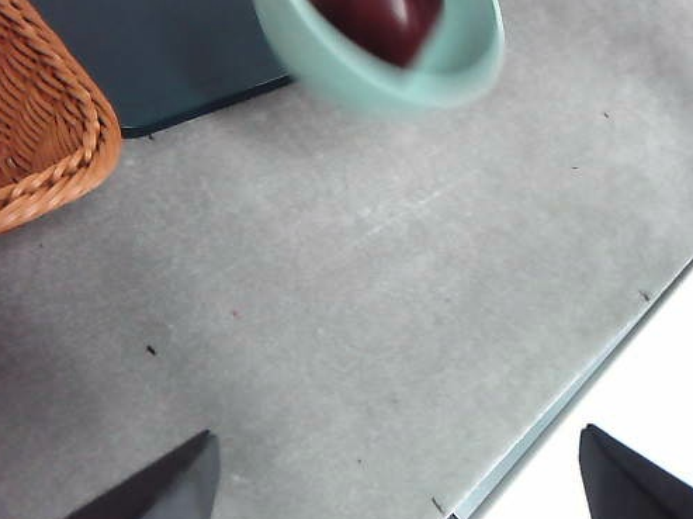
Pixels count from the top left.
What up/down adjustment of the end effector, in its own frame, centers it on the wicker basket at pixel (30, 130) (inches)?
You'd move 1.5 in up.

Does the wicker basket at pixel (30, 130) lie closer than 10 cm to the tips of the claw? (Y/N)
N.

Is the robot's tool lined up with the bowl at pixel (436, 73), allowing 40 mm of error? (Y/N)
N.

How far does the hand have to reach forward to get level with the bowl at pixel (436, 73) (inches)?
10.7 in along the approach axis.

